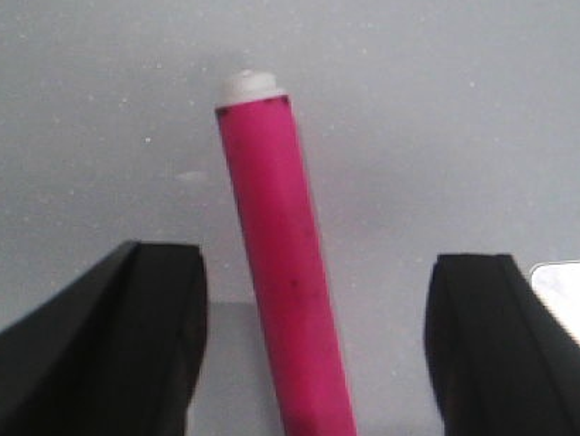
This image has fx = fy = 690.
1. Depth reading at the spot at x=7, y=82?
14.9 cm.
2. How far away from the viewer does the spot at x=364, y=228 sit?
15.1 cm.
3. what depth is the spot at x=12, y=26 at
14.7 cm.
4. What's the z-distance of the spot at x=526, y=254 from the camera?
15.1 cm.
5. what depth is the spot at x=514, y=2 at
14.2 cm.
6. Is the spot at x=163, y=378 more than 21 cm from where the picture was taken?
No.
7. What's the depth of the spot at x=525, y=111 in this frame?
14.6 cm.
